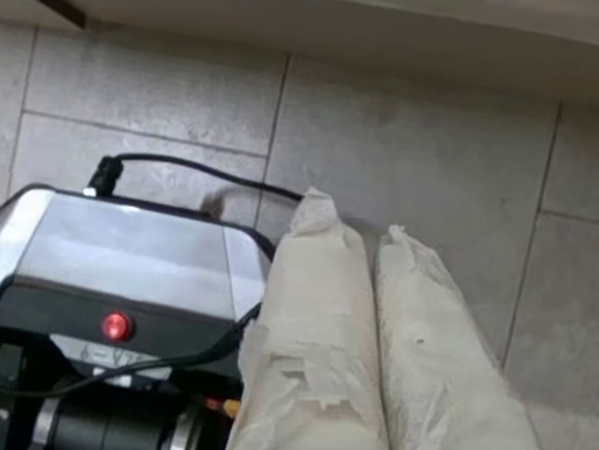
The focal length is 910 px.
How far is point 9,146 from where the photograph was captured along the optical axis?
1.209 metres

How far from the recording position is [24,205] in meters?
0.936

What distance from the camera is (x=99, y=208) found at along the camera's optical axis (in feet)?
3.055

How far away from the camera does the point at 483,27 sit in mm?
769

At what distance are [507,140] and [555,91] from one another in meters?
0.108

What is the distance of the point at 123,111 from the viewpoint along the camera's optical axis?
46.59 inches

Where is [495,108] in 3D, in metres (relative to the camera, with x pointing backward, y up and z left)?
(-1.107, 0.135, -0.229)

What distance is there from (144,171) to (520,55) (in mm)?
519

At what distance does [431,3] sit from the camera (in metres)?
0.728

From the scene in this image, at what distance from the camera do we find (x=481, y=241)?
43.88 inches

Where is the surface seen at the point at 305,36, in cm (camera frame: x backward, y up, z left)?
(-99.0, 19.5, -0.5)

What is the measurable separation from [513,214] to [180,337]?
0.441m

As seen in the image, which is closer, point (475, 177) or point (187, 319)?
point (187, 319)

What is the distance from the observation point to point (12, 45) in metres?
1.207

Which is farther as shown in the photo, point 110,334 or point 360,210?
point 360,210

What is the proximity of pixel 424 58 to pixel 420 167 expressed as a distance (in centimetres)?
18.8

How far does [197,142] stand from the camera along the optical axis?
46.05 inches

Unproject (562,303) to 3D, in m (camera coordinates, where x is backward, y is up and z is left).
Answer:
(-1.100, -0.095, -0.314)

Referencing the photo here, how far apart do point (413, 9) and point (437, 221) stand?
1.383 ft

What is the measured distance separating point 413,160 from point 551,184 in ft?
0.544
